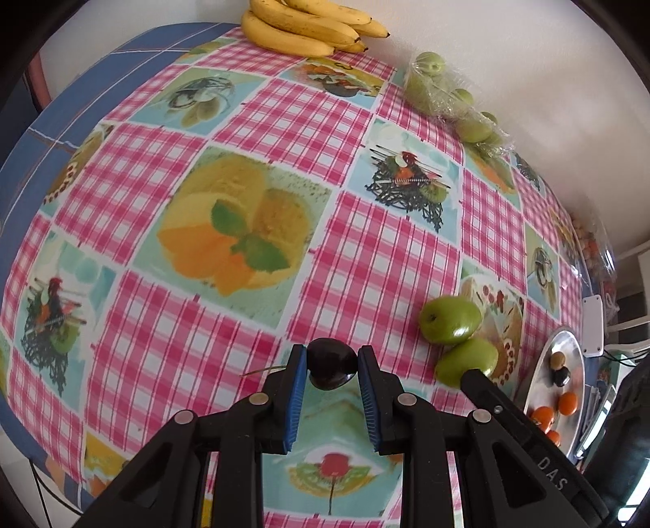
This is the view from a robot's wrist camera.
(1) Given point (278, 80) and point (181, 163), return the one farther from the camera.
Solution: Point (278, 80)
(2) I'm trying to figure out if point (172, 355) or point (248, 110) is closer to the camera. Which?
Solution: Point (172, 355)
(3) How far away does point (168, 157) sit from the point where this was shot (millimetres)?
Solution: 157mm
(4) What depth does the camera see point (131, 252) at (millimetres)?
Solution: 135mm
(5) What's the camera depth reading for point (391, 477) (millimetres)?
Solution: 145mm
